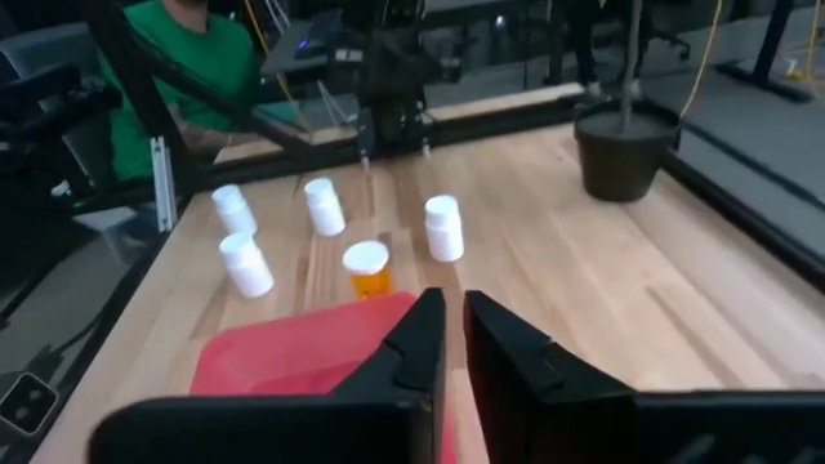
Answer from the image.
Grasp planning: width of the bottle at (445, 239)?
About 3.8 centimetres.
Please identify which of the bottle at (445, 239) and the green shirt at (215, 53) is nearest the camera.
The bottle.
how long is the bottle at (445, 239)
About 7.6 centimetres.
